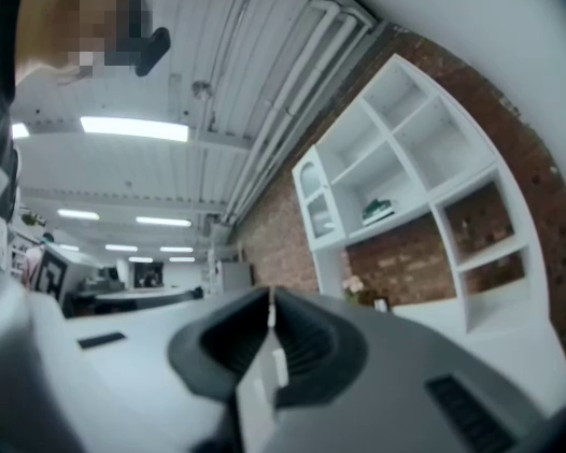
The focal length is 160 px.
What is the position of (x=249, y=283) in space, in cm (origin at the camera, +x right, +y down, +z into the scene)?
(-59.2, 102.7, 280.8)

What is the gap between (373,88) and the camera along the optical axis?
2.000ft

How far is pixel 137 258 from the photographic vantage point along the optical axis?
4665 millimetres

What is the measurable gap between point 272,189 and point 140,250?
216.88 inches

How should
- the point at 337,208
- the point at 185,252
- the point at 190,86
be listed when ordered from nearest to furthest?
the point at 337,208
the point at 190,86
the point at 185,252

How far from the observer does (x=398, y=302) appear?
823mm

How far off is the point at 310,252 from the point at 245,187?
1.537m

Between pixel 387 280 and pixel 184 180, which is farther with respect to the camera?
pixel 184 180

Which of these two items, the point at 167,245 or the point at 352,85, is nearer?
the point at 352,85

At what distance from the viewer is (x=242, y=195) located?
8.685 feet

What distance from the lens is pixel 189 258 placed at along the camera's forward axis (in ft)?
17.968

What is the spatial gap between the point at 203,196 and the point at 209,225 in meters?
1.102

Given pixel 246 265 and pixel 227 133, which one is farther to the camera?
pixel 246 265

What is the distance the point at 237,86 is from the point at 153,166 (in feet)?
6.088

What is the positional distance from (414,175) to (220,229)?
13.385 feet

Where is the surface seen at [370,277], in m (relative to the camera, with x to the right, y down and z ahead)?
(0.578, 0.341, 1.004)

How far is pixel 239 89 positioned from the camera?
4.384 ft

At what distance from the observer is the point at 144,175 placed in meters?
2.158

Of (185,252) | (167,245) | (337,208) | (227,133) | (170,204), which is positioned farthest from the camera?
(185,252)

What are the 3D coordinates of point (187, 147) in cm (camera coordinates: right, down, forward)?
(-134.4, -109.4, 190.0)

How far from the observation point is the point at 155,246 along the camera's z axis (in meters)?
4.744

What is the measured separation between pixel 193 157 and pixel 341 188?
87.18 inches

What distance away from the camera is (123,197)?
2473mm
